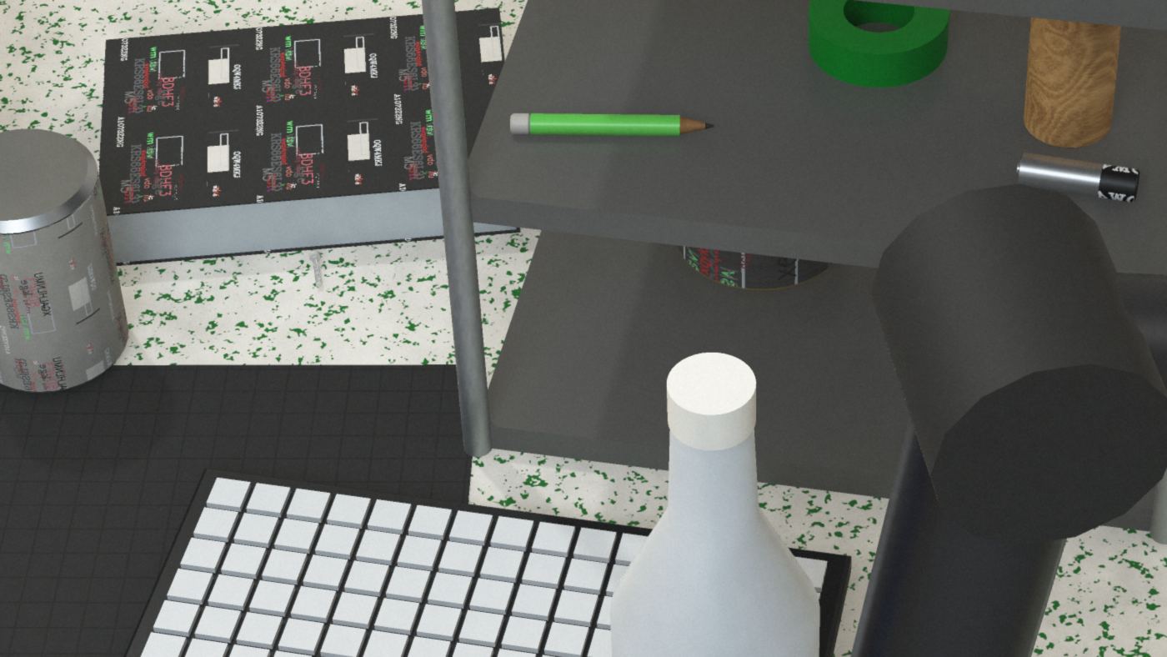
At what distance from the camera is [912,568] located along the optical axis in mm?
876

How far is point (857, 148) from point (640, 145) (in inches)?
3.73

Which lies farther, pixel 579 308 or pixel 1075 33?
pixel 579 308

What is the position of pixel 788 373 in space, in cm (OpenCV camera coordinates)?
(9.6, 2.1, 144.0)

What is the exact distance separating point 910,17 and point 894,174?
9.8 cm

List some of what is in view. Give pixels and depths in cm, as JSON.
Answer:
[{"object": "pen", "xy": [603, 124], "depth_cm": 134.7}, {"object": "cylinder", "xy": [1070, 81], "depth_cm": 130.8}]

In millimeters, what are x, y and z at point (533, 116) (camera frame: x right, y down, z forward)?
(-22, -93, 1350)

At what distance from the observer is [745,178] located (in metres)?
1.328

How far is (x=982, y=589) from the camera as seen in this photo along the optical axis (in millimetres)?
869

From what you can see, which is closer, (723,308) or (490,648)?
(490,648)

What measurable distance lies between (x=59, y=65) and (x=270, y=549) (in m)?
0.402

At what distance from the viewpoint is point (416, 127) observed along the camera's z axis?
1.555 metres

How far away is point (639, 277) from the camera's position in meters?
1.494

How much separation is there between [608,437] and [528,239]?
163 mm

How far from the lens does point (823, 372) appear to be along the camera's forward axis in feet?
4.725

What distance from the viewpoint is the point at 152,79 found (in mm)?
1592

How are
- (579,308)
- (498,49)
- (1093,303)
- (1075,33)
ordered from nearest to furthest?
(1093,303)
(1075,33)
(579,308)
(498,49)

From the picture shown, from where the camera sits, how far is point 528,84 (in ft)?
4.532
